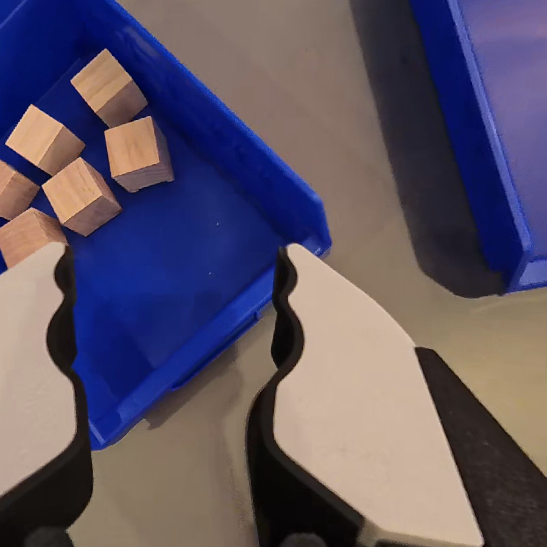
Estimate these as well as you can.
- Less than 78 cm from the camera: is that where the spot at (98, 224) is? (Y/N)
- Y
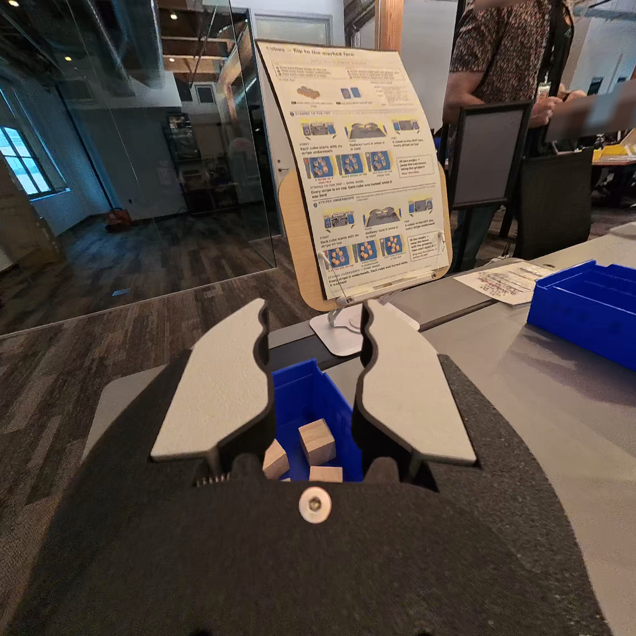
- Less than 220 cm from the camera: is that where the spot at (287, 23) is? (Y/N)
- N
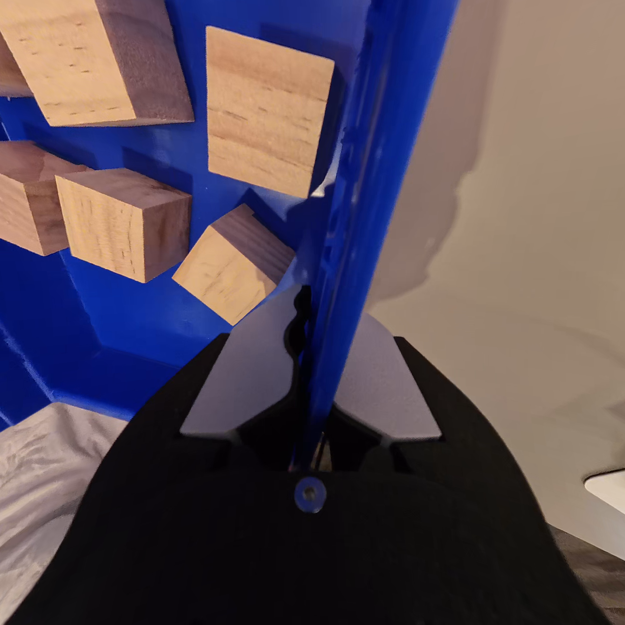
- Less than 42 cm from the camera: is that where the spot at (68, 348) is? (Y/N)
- Y
